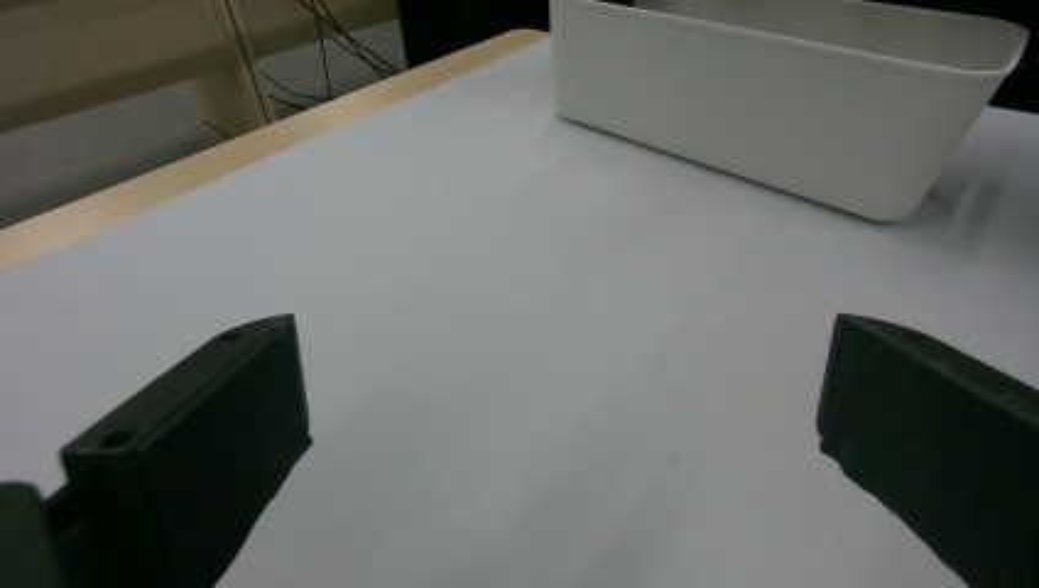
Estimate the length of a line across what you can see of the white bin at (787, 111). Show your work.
Physical size ≈ 26.0 cm
Edges: (553, 70), (974, 124)
Size in the image = sqrt((974 - 553)^2 + (124 - 70)^2) = 424 px
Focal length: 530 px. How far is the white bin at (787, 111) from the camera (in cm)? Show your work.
Depth = focal length * physical size / size in the image = 530 * 26.0 / 424 = 32.5 cm
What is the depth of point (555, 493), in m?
0.201
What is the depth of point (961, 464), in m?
0.068
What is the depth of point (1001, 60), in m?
0.292
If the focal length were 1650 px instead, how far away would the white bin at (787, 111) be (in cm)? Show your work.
Depth = focal length * physical size / size in the image = 1650 * 26.0 / 424 = 101.2 cm
